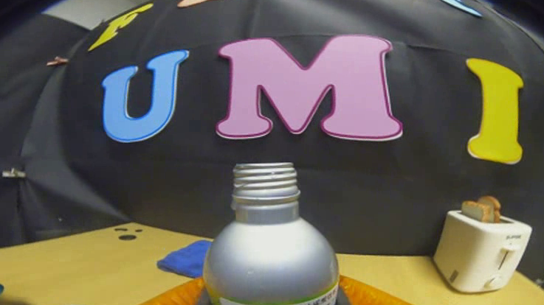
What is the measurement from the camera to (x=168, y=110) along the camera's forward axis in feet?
1.827

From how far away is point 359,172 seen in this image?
0.463m

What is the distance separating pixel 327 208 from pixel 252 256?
1.395 feet

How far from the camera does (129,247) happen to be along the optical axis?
1.597 ft

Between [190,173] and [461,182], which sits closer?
[461,182]

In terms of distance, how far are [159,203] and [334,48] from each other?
0.605m

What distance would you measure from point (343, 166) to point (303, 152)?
0.087 meters

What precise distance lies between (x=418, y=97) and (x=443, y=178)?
19.2cm

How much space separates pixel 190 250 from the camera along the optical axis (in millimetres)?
455

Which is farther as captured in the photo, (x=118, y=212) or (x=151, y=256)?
(x=118, y=212)

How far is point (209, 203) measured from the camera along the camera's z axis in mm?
556

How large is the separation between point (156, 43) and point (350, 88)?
52.9cm

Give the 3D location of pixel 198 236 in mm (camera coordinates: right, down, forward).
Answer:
(-192, 242, 576)

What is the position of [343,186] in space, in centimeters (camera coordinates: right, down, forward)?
(14.5, 7.2, 47.3)

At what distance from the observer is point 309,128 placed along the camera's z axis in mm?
481

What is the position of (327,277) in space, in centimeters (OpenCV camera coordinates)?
(2.5, 5.9, 8.9)

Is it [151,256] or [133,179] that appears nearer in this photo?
[151,256]

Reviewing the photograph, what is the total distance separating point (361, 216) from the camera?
1.534 ft

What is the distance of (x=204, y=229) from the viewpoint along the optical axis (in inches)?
22.38

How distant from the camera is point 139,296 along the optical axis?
0.271 m

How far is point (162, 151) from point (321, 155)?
388 millimetres
